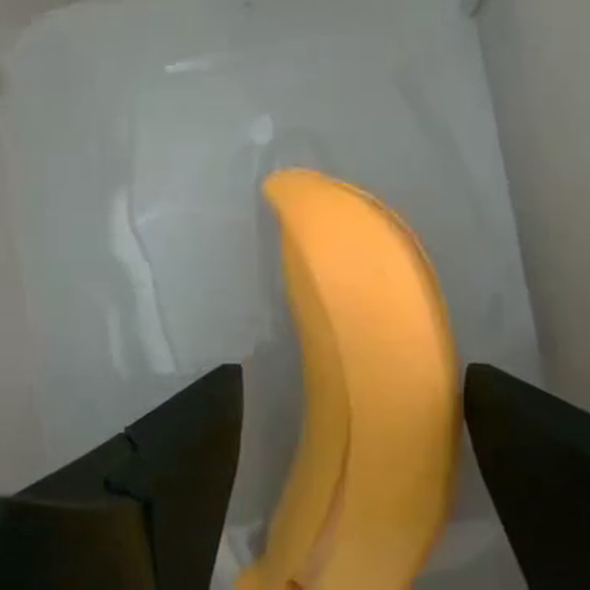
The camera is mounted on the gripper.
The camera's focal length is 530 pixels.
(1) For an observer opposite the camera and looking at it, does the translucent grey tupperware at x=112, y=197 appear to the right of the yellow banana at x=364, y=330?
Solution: Yes.
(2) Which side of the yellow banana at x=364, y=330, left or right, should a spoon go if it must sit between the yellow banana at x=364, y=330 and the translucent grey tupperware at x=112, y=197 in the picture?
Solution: Left.
